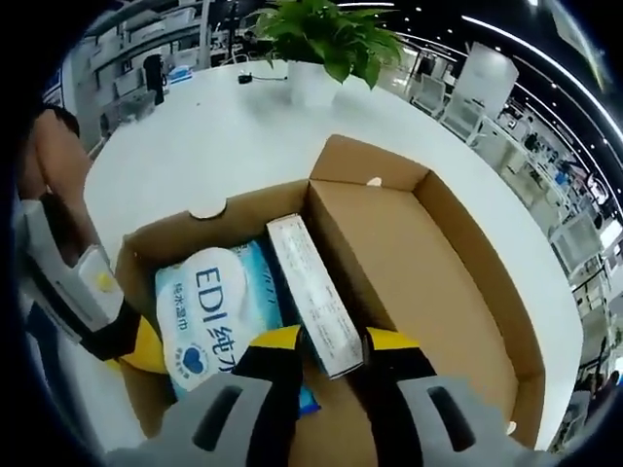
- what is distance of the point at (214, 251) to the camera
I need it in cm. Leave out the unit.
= 13.2
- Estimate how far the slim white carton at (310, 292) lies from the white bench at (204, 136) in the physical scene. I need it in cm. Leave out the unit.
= 38.2
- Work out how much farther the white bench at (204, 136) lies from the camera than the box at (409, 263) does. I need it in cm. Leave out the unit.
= 18.6
